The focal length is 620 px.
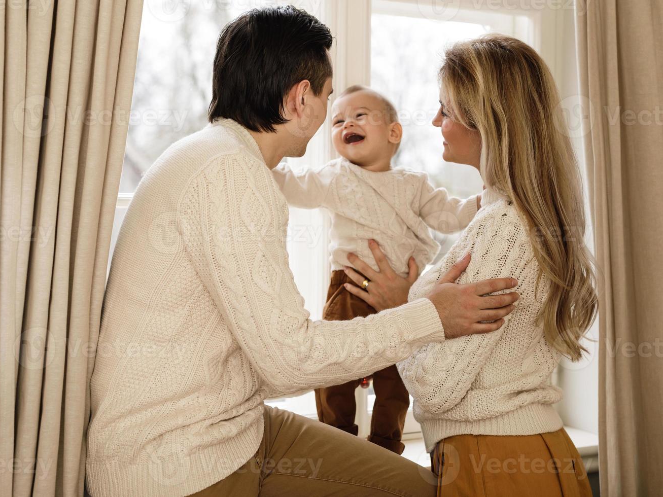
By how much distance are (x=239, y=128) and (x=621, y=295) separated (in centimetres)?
118

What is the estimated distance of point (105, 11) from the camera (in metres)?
1.20

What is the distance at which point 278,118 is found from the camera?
1.36 meters

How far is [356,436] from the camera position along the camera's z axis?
1.56 m

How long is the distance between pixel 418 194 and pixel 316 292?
46cm

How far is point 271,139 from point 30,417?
0.74 meters

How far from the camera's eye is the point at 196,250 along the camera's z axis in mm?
1155

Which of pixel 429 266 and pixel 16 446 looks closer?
pixel 16 446

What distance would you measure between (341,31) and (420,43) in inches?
14.0

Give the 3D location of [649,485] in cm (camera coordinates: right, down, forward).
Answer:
(93, 69, 180)

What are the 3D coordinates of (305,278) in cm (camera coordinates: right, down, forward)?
(-8, 10, 204)

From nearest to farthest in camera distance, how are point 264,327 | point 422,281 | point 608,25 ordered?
point 264,327, point 422,281, point 608,25

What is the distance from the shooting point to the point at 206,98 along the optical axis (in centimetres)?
192

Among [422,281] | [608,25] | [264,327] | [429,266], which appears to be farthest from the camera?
[429,266]

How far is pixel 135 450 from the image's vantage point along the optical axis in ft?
3.77

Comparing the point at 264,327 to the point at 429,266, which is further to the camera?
the point at 429,266

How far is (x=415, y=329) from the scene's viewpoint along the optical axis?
4.08 feet

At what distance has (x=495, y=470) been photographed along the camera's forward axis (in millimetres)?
1291

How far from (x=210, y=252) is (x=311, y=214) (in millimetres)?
912

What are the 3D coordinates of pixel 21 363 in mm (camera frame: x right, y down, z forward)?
(-591, 220, 1186)

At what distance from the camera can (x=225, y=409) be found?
123cm

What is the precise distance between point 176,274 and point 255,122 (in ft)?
1.29

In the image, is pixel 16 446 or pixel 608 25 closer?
pixel 16 446
